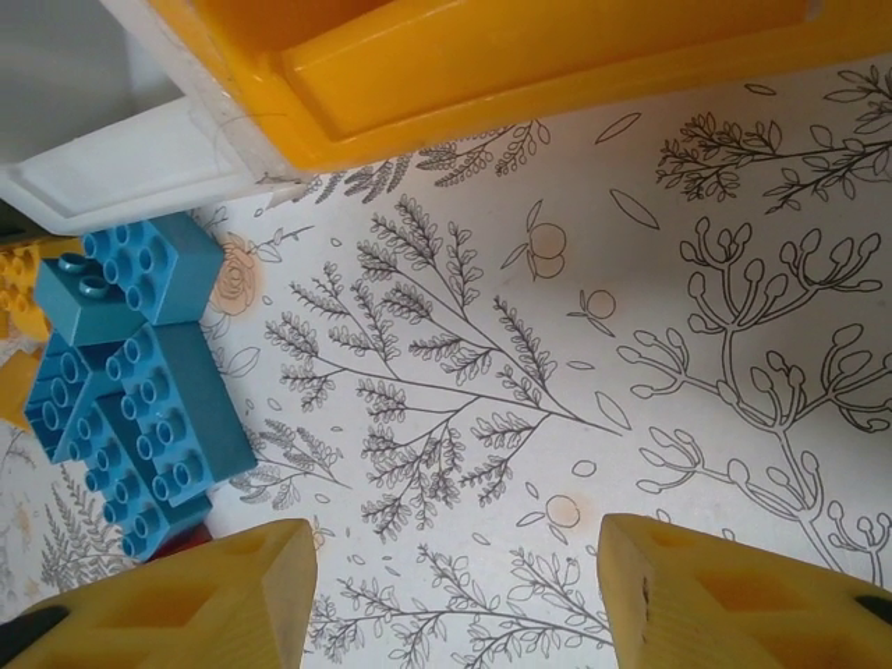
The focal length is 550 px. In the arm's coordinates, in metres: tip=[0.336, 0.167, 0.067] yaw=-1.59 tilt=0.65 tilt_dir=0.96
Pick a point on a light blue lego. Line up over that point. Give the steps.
Light blue lego: at (162, 258)
Going straight down, the gripper lands at: (566, 454)
Gap right in the image: about -0.132 m
Gap up in the image: about 0.054 m
Image right, in the arm's axes = (cos(yaw), sin(yaw)) = (cos(-1.59), sin(-1.59)) = (-0.019, -1.000)
Image up, in the arm's axes = (-sin(yaw), cos(yaw)) = (1.000, -0.019)
Move = gap right * image right + gap up * image up = -0.132 * (-0.019, -1.000) + 0.054 * (1.000, -0.019) = (0.057, 0.131) m
Goal = tip + move = (0.336, 0.167) + (0.057, 0.131) = (0.393, 0.298) m
Length of the move = sqrt(0.057^2 + 0.131^2) = 0.143 m
Lined up to begin with (within 0.02 m)? 0.143 >= 0.02, so no
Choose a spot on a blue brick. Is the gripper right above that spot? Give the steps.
Blue brick: at (85, 307)
Going straight down, the gripper lands at: (566, 454)
Gap right in the image: about -0.167 m
Gap up in the image: about 0.038 m
Image right, in the arm's axes = (cos(yaw), sin(yaw)) = (cos(-1.59), sin(-1.59)) = (-0.019, -1.000)
Image up, in the arm's axes = (-sin(yaw), cos(yaw)) = (1.000, -0.019)
Move = gap right * image right + gap up * image up = -0.167 * (-0.019, -1.000) + 0.038 * (1.000, -0.019) = (0.041, 0.166) m
Goal = tip + move = (0.336, 0.167) + (0.041, 0.166) = (0.377, 0.333) m
Length of the move = sqrt(0.041^2 + 0.166^2) = 0.171 m
Lined up (within 0.02 m)? 0.171 >= 0.02, so no
